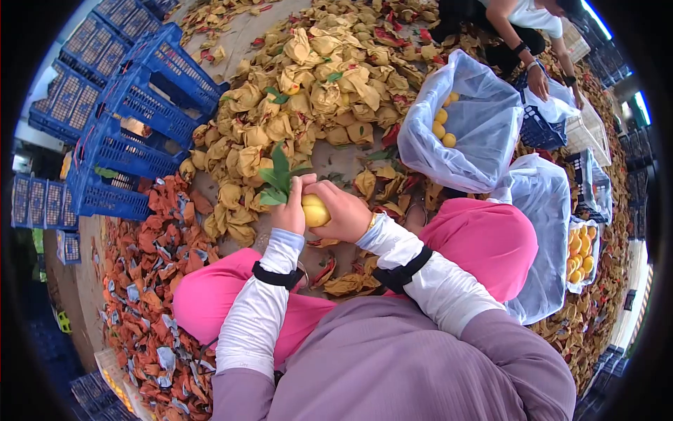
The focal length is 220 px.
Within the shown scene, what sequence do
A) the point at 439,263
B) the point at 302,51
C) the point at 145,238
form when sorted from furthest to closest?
1. the point at 145,238
2. the point at 302,51
3. the point at 439,263

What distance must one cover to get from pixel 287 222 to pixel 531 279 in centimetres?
79.3

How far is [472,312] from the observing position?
0.24 meters

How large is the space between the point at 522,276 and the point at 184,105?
1.46m

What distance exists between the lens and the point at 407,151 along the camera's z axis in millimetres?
595

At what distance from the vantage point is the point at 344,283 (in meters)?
0.69

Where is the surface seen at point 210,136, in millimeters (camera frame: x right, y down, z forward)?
(-516, -336, 752)

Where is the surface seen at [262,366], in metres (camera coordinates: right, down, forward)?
(-0.115, 0.243, 0.274)

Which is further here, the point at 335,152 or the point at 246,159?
the point at 335,152

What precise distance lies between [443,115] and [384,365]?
0.81 metres

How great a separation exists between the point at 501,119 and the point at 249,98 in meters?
0.86

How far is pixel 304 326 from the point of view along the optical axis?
15.64 inches

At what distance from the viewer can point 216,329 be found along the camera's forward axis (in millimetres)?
323

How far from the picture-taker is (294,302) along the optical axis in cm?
46.0

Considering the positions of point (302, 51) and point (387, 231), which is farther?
point (302, 51)

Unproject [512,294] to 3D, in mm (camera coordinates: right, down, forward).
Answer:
(337, 147, 278)

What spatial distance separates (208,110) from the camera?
781mm

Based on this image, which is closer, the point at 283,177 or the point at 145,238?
the point at 283,177

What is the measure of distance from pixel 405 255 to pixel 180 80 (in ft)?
3.02

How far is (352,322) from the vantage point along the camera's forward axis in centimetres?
33.3

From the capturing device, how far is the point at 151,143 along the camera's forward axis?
80.0 cm

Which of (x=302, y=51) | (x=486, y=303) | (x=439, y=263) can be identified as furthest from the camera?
(x=302, y=51)

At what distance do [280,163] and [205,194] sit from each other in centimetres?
64.9
